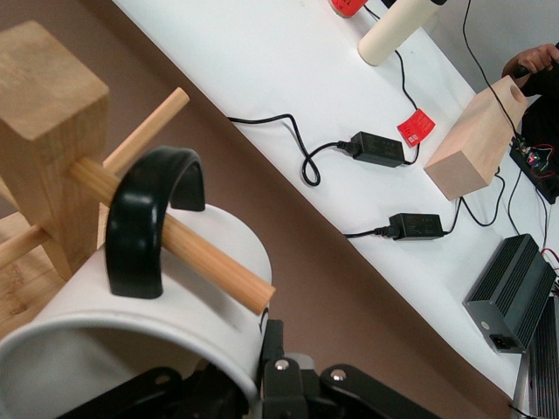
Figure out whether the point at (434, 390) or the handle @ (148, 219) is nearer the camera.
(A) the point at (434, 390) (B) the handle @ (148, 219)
(B)
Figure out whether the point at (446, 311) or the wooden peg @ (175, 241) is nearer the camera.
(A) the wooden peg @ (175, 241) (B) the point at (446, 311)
(A)
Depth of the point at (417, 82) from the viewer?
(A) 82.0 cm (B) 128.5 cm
(A)
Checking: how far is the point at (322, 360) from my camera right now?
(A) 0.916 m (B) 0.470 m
(B)
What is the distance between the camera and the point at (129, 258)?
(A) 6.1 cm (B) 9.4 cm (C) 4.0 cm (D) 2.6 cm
(B)
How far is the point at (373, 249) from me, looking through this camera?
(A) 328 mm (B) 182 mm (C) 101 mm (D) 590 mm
(D)
